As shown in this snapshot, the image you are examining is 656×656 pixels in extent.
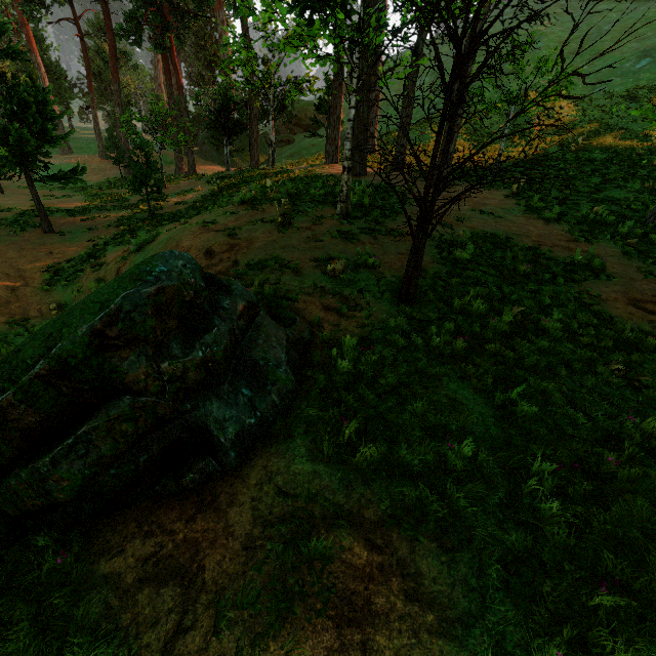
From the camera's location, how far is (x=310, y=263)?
7352 millimetres

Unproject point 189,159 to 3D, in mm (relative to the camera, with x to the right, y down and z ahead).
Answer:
(-12161, -14763, 28719)

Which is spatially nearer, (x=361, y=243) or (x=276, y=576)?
(x=276, y=576)

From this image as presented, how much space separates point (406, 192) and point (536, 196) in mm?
5238

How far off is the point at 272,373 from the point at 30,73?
19.7 m

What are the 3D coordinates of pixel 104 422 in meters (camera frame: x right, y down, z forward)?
(-2.09, 0.88, 3.05)

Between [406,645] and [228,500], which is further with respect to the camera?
[228,500]

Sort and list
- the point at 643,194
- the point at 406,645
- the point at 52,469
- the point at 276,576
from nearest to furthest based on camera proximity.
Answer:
the point at 406,645
the point at 276,576
the point at 52,469
the point at 643,194

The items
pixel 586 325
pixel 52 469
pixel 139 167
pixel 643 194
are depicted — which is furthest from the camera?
pixel 139 167

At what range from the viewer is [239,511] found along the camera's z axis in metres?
3.14

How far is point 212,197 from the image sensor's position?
18297 mm

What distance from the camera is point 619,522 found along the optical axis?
2.97 metres

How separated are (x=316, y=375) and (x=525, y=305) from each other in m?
4.35

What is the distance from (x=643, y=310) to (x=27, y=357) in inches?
365

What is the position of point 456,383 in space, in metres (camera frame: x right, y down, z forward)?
(1.75, 0.76, 4.46)

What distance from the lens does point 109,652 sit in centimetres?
244

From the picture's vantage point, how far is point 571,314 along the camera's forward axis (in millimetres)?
5996

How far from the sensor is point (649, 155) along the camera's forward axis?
16.2 meters

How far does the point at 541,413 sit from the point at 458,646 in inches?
107

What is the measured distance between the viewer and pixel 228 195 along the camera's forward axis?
18.1 meters

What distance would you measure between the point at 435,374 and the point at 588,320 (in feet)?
11.1

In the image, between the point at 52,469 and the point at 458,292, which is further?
the point at 458,292

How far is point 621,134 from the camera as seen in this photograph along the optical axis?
67.9ft
